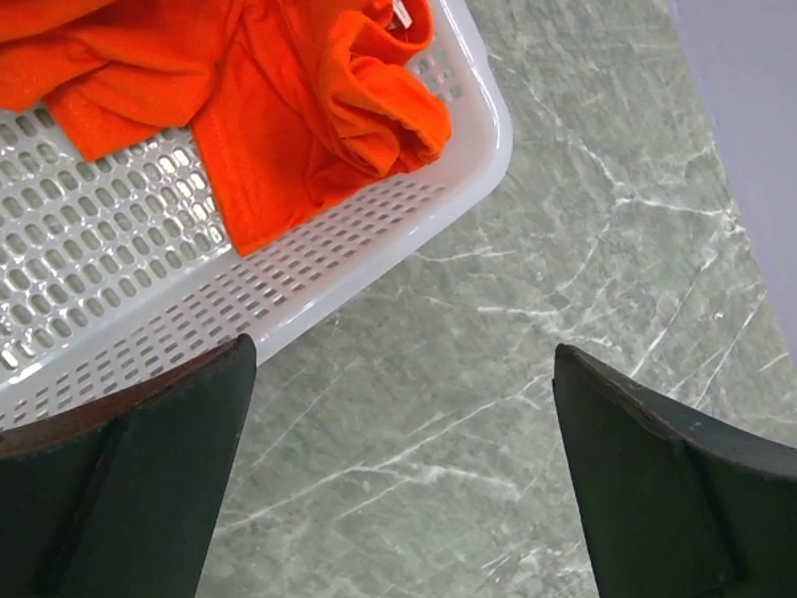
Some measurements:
Would swinging the camera left bring the orange t-shirt at 266,63 closer to the middle of the image?
Yes.

After a vertical flip of this frame, where would the orange t-shirt at 266,63 appear: left or right?
Left.

